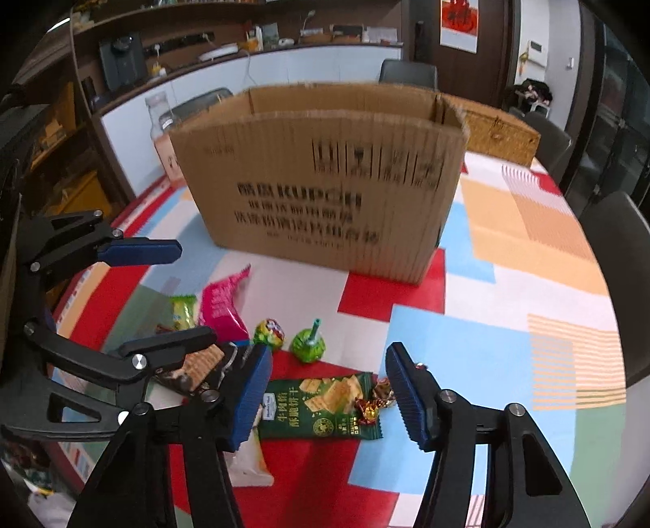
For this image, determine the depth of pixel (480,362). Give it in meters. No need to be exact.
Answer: Close to 0.18 m.
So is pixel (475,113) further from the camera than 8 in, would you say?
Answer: Yes
